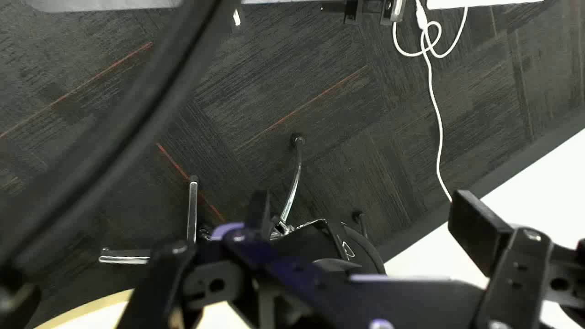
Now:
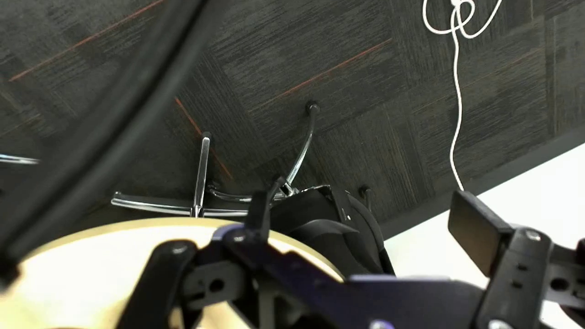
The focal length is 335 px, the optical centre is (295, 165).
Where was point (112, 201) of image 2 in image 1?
[100, 258]
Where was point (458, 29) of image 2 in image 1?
[428, 50]
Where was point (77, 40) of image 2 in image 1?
[53, 99]
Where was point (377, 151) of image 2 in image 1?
[366, 174]
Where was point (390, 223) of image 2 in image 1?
[387, 244]
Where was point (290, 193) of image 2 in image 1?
[286, 231]
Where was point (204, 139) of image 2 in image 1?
[192, 183]
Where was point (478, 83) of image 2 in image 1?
[454, 98]
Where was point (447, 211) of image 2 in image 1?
[443, 223]
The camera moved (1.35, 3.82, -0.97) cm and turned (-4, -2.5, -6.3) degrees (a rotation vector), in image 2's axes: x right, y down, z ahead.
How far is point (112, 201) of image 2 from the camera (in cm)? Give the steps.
Match in image 1: (100, 258)
Lens distortion: small
Corrected for the turn = (100, 258) rotated by (4, 2.5, 6.3) degrees = (114, 211)
Parallax in y = 211 - 201 = 10 px
Pixels from centre = 211 - 165 = 46 px
Depth = (focal length * move down - pixels from centre * move ahead) / parallax = (335 * 3.82 - 46 * (-0.97)) / 10 = (1279.7 - (-44.62)) / 10 = 1324.32 / 10 = 132.4 cm
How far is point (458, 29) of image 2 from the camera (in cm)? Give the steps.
Match in image 1: (428, 50)
Lens distortion: small
Corrected for the turn = (428, 50) rotated by (4, 2.5, 6.3) degrees = (463, 38)
Parallax in y = 38 - 29 = 9 px, too small to triangulate
Estimated depth ≈ 127.3 cm
